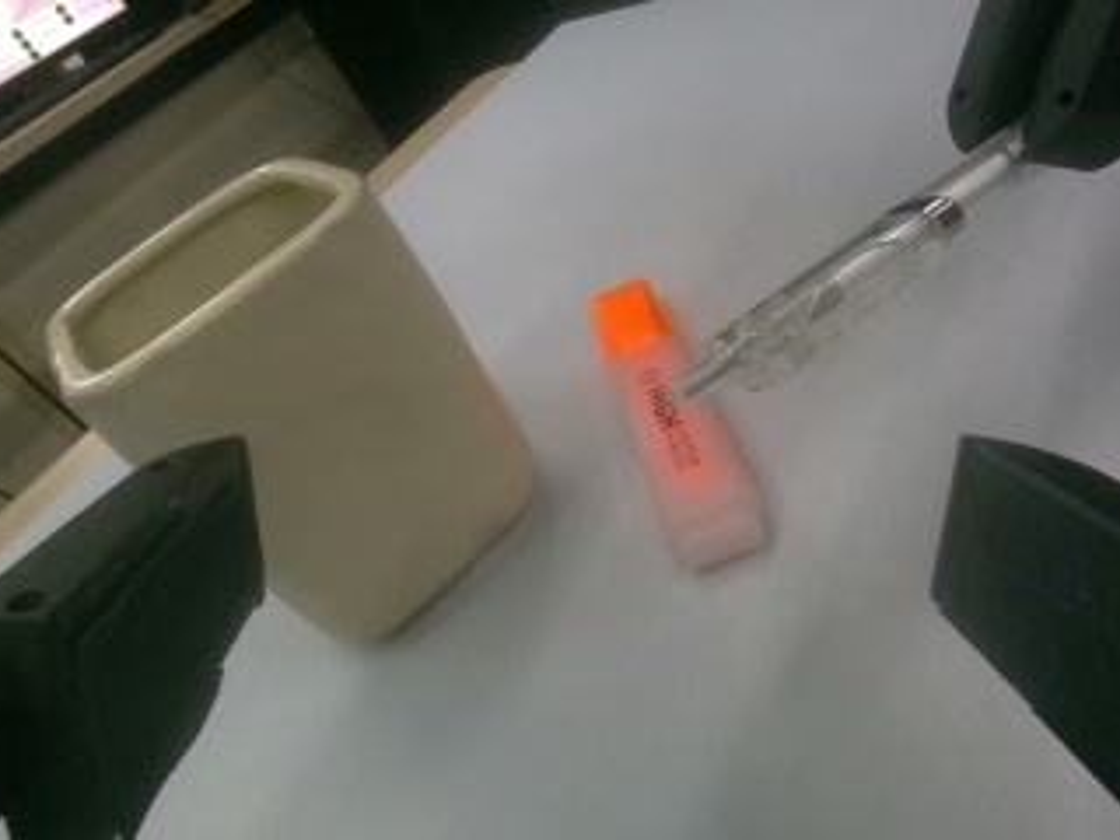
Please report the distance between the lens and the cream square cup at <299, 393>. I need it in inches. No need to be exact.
7 in
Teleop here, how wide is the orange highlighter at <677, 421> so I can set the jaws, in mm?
24 mm
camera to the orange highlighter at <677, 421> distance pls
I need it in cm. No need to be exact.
21 cm
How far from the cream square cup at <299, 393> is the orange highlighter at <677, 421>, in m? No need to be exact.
0.10 m
